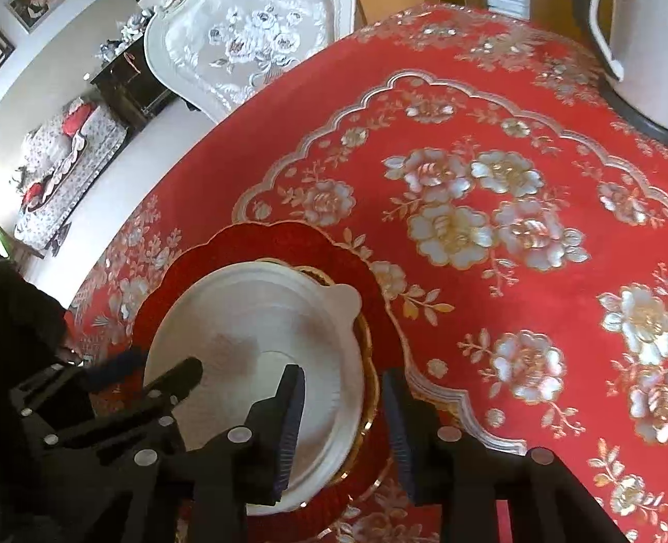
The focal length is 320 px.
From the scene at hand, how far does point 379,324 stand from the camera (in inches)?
6.09

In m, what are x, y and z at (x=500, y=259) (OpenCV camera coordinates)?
(0.113, -0.009, 0.196)

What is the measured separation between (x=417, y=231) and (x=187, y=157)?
33.1cm

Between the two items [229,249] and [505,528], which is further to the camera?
[229,249]

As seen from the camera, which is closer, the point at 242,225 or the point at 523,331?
the point at 523,331

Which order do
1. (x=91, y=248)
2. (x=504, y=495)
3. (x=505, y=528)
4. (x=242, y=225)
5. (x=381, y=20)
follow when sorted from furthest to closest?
(x=91, y=248), (x=381, y=20), (x=242, y=225), (x=505, y=528), (x=504, y=495)

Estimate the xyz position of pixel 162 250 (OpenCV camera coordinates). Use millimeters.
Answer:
(-186, -25, 310)

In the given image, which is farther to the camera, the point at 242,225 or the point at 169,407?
the point at 242,225

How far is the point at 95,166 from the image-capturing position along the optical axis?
7.715 ft

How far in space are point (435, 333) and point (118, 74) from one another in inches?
132.33

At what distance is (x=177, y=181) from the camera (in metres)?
0.362

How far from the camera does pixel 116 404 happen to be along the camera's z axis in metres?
0.246

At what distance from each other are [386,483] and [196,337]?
145 mm

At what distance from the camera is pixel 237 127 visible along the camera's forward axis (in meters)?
0.373

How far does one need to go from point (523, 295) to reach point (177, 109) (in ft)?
10.107

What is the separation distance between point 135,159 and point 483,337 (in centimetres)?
293.5

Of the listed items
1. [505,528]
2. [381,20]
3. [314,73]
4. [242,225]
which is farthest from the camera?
[381,20]

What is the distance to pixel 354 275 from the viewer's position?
0.563 ft

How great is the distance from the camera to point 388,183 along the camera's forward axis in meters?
0.252

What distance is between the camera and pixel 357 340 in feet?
0.489

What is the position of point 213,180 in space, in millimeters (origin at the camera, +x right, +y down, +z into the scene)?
(-136, -104, 332)

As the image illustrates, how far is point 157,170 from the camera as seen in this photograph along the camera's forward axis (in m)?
1.975

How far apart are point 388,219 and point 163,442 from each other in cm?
20.4
